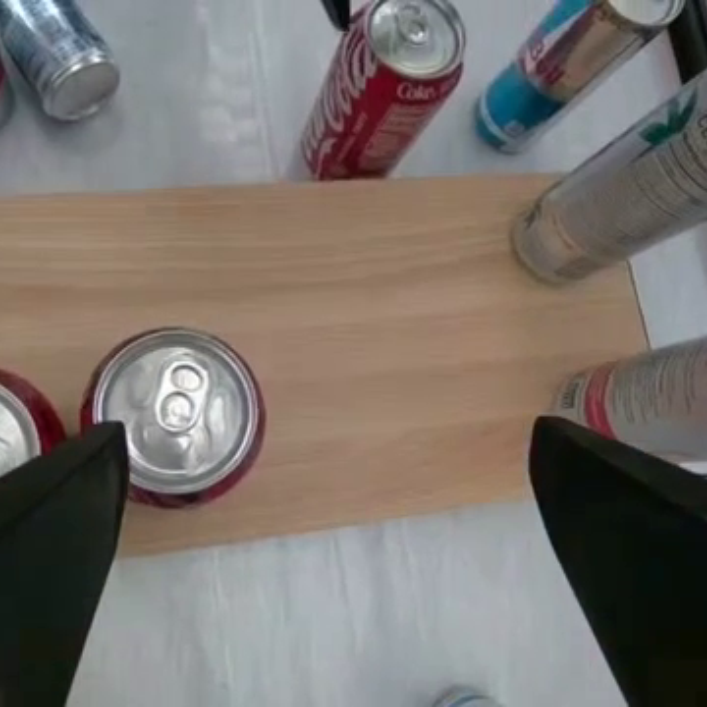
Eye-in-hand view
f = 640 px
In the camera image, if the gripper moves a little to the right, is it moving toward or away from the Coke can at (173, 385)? away from
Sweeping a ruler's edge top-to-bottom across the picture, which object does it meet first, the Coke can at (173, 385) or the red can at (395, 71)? the red can
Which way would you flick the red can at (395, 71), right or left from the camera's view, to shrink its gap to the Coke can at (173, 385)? left
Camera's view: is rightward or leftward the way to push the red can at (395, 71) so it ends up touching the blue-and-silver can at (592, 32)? rightward
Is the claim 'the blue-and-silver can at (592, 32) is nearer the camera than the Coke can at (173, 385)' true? no
